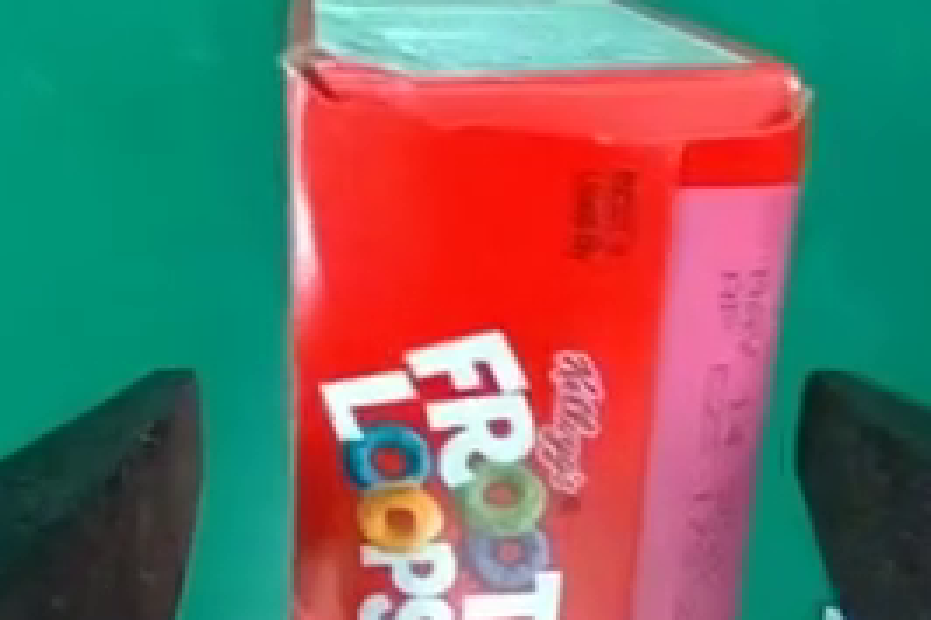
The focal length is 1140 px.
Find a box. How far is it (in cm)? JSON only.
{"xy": [544, 141], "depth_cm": 8.6}
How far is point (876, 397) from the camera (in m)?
0.098
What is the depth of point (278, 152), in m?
0.212
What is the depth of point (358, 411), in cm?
9.1
